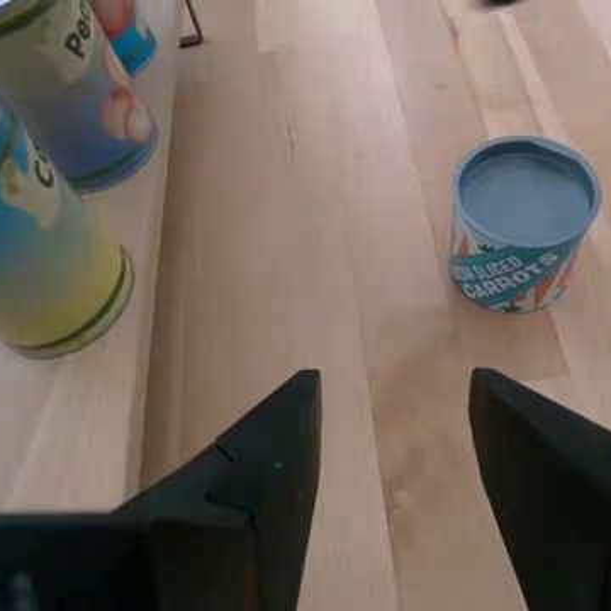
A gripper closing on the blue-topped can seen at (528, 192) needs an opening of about 57 mm.
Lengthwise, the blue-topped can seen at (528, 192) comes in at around 83 mm.
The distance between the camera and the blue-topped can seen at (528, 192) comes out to 254 mm.
